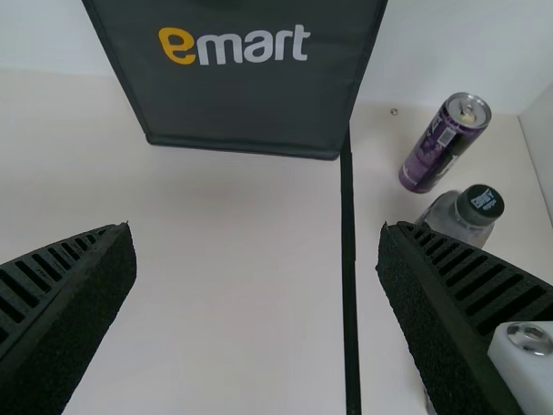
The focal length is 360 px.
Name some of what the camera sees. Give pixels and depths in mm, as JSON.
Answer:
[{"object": "shiny metal screw", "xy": [532, 336], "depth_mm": 59}]

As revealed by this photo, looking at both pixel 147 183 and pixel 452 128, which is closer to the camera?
pixel 452 128

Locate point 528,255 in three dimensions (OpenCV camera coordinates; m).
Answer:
(0.360, 0.068, 0.497)

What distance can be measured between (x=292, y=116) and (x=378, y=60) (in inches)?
7.38

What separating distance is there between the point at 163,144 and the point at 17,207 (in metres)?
0.211

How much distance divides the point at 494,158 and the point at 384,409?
424mm

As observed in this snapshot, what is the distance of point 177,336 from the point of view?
1.383ft

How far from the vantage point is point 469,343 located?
0.215ft

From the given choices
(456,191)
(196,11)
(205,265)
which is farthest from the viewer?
(205,265)

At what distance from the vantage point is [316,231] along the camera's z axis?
494 millimetres

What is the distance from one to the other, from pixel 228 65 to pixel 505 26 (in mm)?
390

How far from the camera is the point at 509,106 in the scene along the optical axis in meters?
0.604

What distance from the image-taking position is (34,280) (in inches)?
3.33

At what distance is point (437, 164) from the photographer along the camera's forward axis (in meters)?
0.463

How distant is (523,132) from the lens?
601 mm

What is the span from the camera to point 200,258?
1.533 feet

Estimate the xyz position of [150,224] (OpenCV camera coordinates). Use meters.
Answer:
(-0.170, 0.023, 0.485)

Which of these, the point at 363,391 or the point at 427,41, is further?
the point at 427,41
